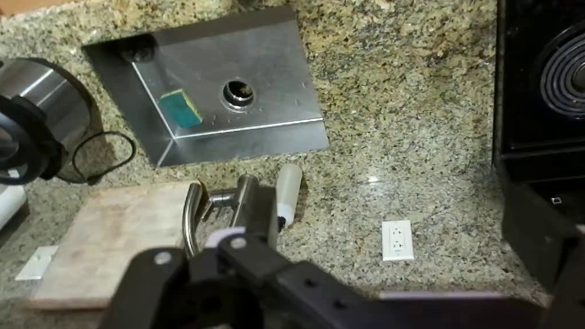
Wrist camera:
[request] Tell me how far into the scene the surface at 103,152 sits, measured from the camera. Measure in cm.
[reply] 124.3 centimeters
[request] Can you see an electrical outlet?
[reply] Yes, there is a white electrical outlet in view.
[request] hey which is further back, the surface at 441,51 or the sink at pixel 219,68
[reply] the sink at pixel 219,68
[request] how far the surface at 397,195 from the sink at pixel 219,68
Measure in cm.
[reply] 57.6 centimeters
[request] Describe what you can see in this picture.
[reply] I'm looking at a speckled granite kitchen counter with a metal sink, a faucet, a light-coloured board, a silver and black appliance on the left and part of a black stove on the right, with black gripper parts at the bottom.
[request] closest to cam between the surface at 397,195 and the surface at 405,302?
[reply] the surface at 405,302
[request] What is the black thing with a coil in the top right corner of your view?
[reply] An electric stove
